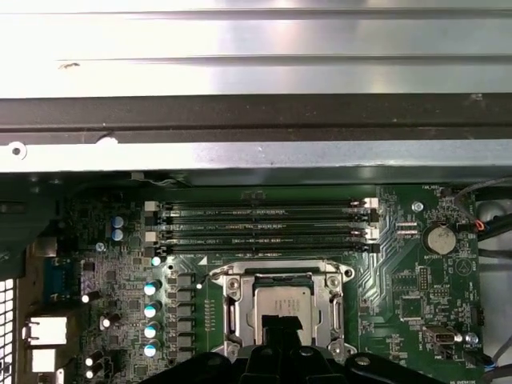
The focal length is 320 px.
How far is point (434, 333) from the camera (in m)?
0.21
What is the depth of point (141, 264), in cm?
22.4
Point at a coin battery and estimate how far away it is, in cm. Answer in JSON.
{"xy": [438, 238], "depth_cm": 22.2}
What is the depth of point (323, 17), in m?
0.26
